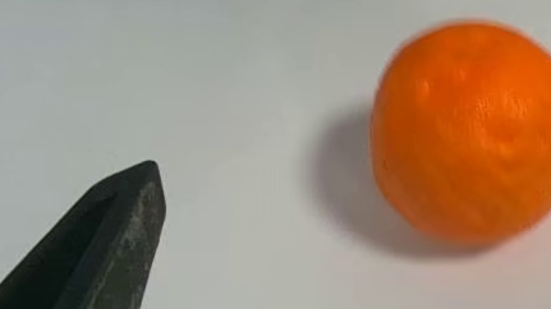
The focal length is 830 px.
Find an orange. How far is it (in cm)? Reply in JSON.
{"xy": [476, 102], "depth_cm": 26.1}
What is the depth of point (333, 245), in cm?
31.8
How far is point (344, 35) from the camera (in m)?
0.38
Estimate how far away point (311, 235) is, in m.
0.32
